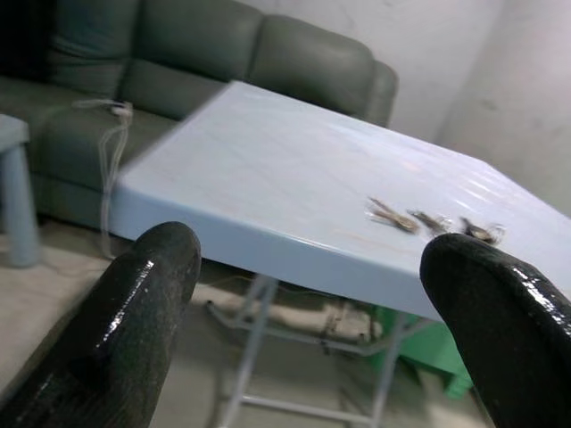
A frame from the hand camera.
distance camera pixel (406, 322)
Tell me briefly. -> Around 0.842 metres.
distance camera pixel (406, 221)
Tell me briefly. -> Around 0.391 metres.
distance camera pixel (405, 159)
Tell me briefly. -> Around 0.720 metres.
distance camera pixel (485, 402)
Tell me briefly. -> Around 0.077 metres.
distance camera pixel (385, 218)
Tell me briefly. -> Around 0.389 metres.
distance camera pixel (531, 277)
Tell me briefly. -> Around 0.070 metres.
